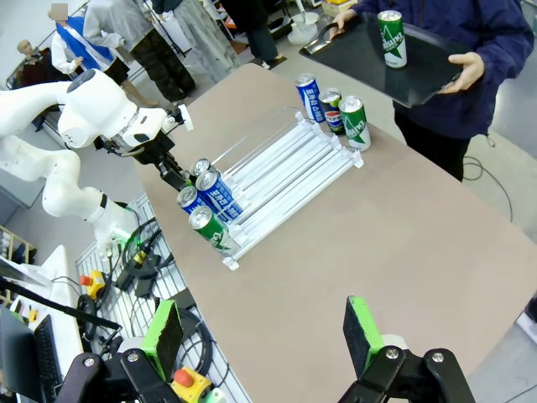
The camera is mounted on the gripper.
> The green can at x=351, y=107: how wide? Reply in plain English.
To fit around the green can at x=351, y=107, the fingers should spread 48 millimetres.
